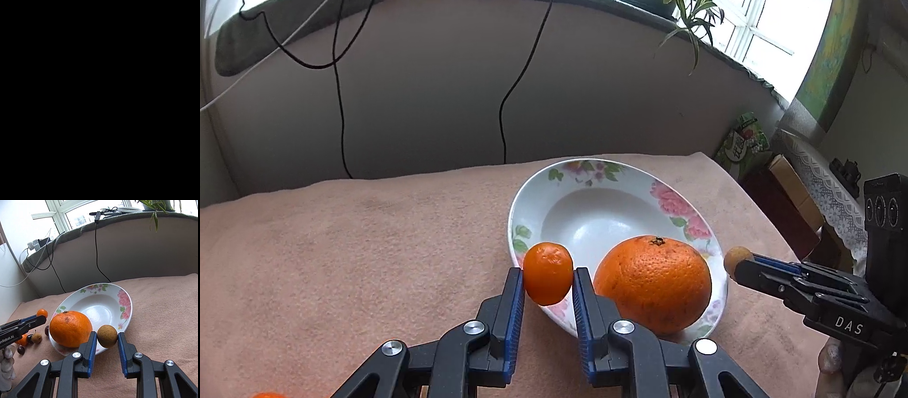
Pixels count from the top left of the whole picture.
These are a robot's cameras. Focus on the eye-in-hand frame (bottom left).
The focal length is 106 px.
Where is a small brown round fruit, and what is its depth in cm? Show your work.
Position in the image: (107, 338)
Opposite edges: (107, 324), (107, 348)
Span in pixels = 348 - 324 = 24 px
Physical span ≈ 2.7 cm
Distance from the camera = focal length × physical span / span in pixels = 106 × 2.7 / 24 = 11.9 cm
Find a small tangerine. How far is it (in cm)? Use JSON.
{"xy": [42, 313], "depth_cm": 18.6}
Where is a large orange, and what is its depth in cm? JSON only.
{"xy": [70, 328], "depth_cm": 14.1}
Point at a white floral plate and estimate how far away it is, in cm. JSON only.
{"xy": [125, 301], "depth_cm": 19.4}
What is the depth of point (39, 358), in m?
0.189
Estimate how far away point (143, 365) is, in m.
0.065
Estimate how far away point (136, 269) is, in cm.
39.4
